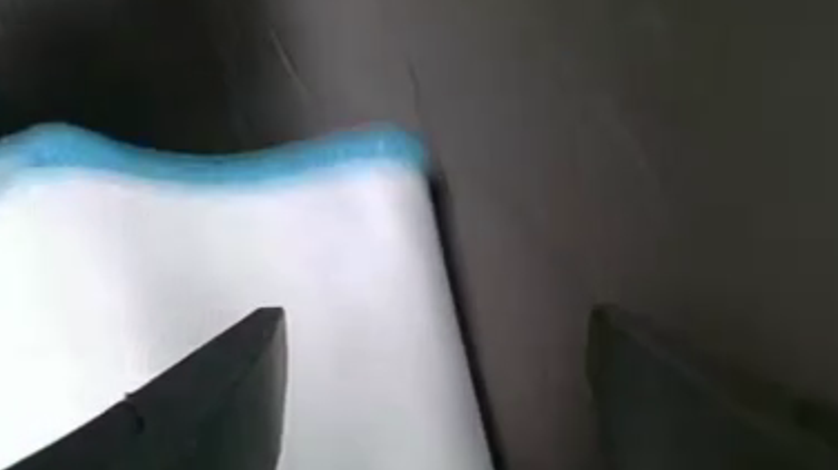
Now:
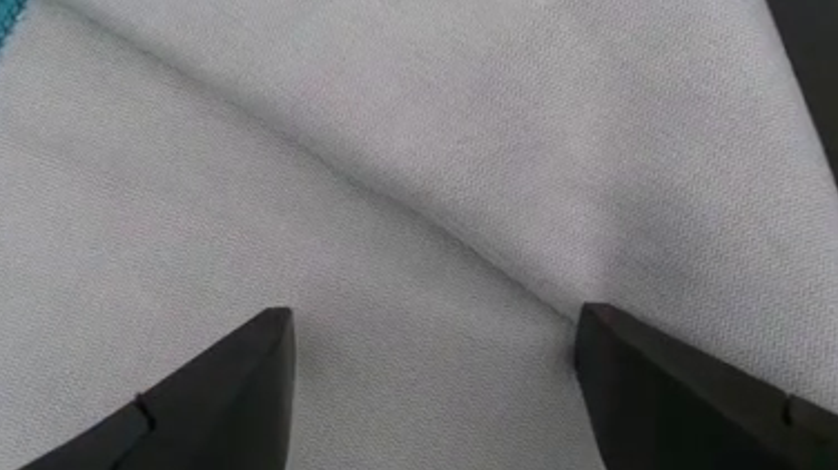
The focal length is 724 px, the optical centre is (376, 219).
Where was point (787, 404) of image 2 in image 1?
on the gripper
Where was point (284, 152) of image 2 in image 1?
out of view
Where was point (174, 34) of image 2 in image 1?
out of view
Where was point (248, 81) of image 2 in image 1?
out of view
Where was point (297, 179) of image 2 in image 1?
out of view
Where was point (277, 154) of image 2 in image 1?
out of view
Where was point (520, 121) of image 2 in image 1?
out of view
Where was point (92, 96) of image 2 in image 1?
out of view
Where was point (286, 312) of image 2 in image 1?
on the gripper
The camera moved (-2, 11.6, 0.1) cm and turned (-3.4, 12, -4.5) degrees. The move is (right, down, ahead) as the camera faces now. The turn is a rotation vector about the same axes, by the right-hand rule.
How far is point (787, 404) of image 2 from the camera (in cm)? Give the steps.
In image 1: it moves with the camera, so can't triangulate
Estimated depth ≈ 7.3 cm
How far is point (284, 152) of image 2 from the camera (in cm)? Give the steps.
In image 1: out of view, so can't triangulate
Estimated depth ≈ 12.2 cm
